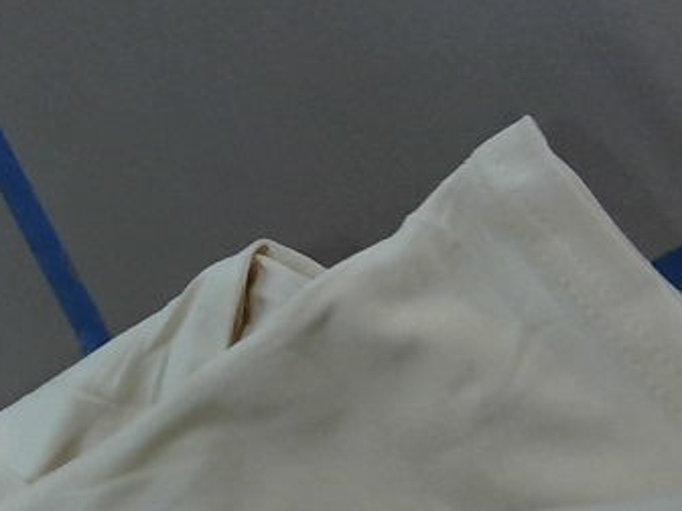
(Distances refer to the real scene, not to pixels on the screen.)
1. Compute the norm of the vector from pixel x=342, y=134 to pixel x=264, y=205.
Estimated: 3.0 centimetres.
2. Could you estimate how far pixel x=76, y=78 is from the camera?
It's about 27.6 centimetres away.
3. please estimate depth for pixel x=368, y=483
It's roughly 25.3 centimetres from the lens.
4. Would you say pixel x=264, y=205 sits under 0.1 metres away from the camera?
No.
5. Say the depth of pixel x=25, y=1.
Close to 28.0 centimetres.
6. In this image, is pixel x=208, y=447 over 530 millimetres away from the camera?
No.
